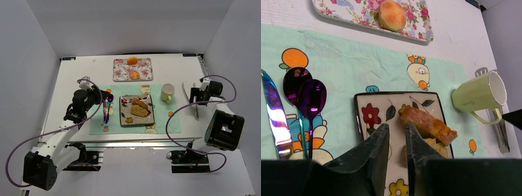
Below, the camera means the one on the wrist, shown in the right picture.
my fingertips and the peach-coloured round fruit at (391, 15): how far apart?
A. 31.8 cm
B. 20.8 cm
A
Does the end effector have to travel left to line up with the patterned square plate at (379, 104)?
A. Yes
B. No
A
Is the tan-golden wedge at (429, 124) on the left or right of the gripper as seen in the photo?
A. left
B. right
B
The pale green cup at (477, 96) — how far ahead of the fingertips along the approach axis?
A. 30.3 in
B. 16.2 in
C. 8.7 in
C
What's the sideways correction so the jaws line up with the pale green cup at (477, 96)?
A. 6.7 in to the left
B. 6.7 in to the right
B
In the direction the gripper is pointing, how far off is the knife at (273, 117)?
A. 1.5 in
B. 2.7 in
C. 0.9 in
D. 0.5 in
B
